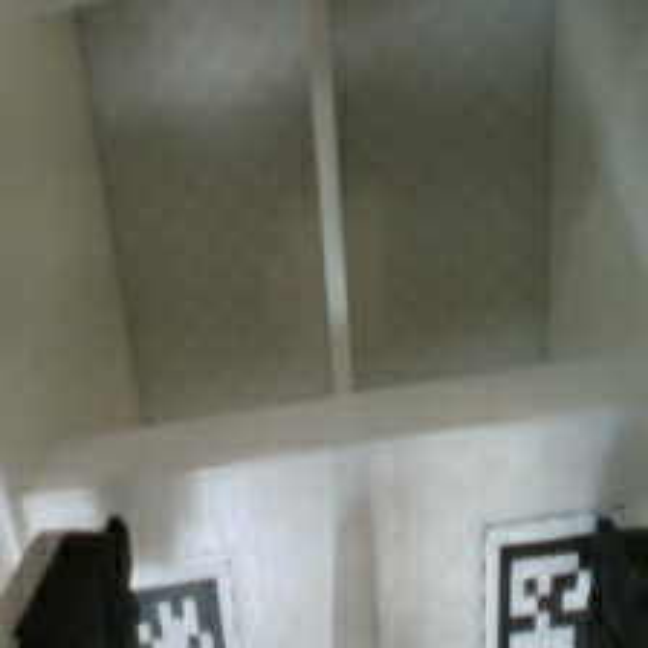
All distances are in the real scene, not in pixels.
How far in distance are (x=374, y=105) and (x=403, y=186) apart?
1.5cm

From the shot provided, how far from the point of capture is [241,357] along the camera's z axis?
0.138m

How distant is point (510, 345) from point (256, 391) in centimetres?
7.7

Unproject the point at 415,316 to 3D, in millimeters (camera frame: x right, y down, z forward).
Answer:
(26, 0, 136)

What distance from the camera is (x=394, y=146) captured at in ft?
0.415

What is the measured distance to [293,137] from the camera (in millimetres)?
125

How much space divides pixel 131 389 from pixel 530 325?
11.9 centimetres

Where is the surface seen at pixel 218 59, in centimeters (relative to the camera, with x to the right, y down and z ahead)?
(-2.9, -3.9, 12.2)

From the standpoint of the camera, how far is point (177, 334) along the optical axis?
13.7 cm

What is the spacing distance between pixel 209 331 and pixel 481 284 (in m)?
0.081

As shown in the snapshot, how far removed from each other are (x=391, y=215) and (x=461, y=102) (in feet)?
0.082

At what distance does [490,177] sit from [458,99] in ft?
0.051

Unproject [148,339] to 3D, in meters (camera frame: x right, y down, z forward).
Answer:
(-0.053, 0.004, 0.136)

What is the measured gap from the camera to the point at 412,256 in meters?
0.132

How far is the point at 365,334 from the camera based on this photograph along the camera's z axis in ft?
0.449

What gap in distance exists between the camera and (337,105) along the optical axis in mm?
124

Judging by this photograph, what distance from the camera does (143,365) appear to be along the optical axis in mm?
138

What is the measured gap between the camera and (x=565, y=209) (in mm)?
129
